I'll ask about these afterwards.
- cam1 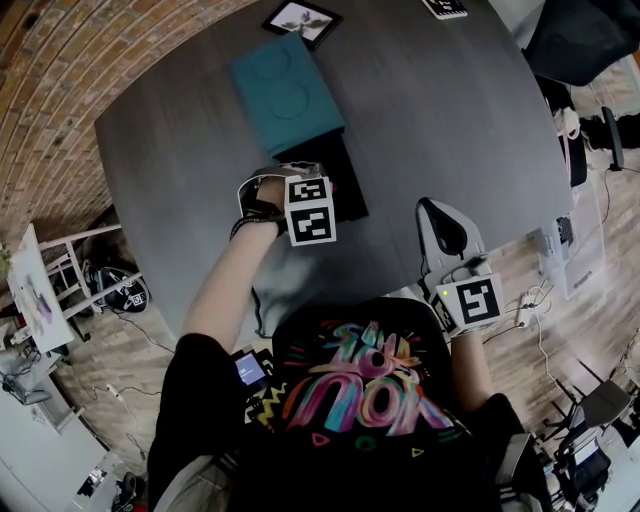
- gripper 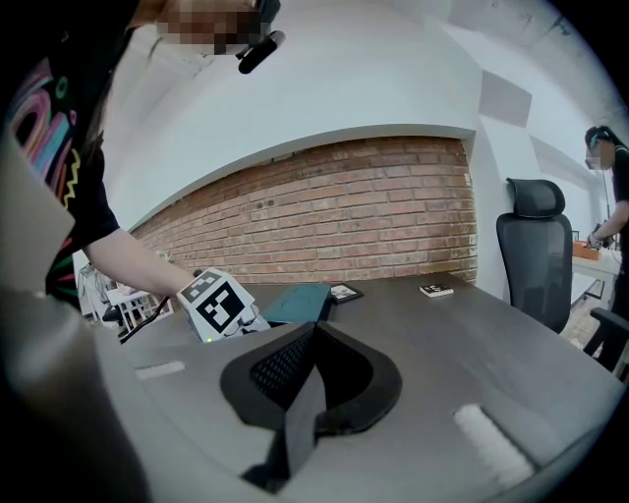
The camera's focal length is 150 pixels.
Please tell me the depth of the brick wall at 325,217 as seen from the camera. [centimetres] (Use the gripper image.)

68.3cm

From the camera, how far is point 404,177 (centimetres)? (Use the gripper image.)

57.6cm

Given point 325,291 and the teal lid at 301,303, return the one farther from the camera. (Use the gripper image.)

point 325,291

